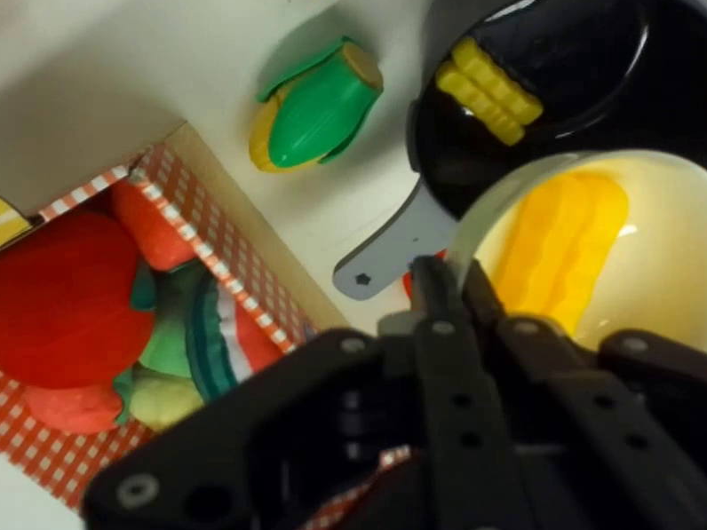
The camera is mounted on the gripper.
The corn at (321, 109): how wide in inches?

1.6

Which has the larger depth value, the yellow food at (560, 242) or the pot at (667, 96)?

pot

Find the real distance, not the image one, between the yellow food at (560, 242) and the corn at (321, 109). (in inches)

5.5

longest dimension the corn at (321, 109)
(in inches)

3.0

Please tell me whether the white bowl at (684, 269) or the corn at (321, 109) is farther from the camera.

corn

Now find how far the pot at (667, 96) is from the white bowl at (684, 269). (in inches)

5.0

